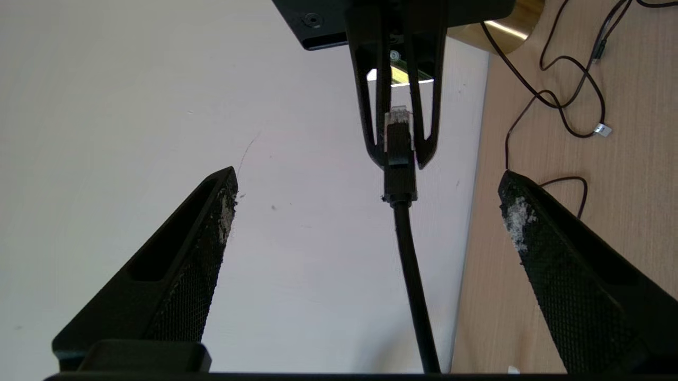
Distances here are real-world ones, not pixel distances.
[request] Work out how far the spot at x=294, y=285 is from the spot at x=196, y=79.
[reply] 12.5 inches
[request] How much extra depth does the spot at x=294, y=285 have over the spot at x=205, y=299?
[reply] 15.1 inches
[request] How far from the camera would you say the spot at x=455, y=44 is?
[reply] 23.5 inches
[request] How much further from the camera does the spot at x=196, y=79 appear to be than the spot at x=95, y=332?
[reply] 16.0 inches
